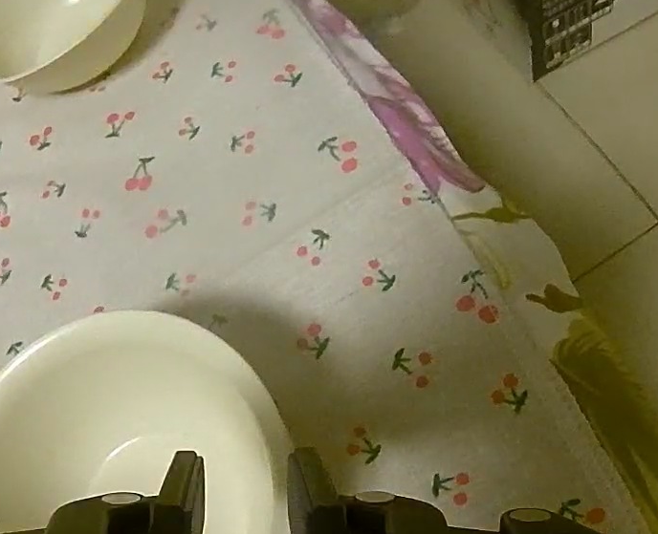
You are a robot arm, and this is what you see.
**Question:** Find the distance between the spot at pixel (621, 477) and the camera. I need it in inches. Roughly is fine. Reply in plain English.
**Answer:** Measured from the camera, the spot at pixel (621, 477) is 7 inches away.

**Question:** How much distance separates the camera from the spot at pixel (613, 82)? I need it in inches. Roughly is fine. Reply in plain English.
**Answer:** Relative to the camera, the spot at pixel (613, 82) sits at a depth of 23 inches.

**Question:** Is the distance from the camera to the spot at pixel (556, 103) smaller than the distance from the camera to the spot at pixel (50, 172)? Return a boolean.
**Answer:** false

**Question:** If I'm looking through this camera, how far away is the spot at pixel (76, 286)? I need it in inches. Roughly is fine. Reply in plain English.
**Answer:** The camera sees the spot at pixel (76, 286) at a depth of 11 inches.

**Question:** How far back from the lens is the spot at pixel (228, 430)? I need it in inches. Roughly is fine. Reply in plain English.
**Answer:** Along the camera's viewing axis, the spot at pixel (228, 430) is 7 inches out.

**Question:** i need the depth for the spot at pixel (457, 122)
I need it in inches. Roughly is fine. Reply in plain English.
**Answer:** The estimated depth of the spot at pixel (457, 122) from the camera is 24 inches.

